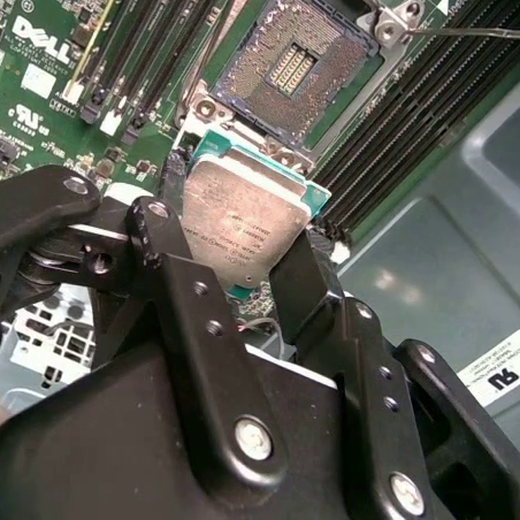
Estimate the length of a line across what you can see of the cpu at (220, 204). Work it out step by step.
Physical span ≈ 3.9 cm
Edge pixels: (184, 181), (287, 248)
Span in pixels = √((287 − 184)² + (248 − 181)²) = 123 px
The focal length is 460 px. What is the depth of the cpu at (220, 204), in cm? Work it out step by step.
Distance = focal length × physical span ÷ span in pixels = 460 × 3.9 ÷ 123 = 14.6 cm
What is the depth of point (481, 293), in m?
0.175
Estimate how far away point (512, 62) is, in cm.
20.2
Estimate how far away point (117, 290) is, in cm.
11.4
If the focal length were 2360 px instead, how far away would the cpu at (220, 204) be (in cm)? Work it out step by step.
Distance = focal length × physical span ÷ span in pixels = 2360 × 3.9 ÷ 123 = 74.8 cm
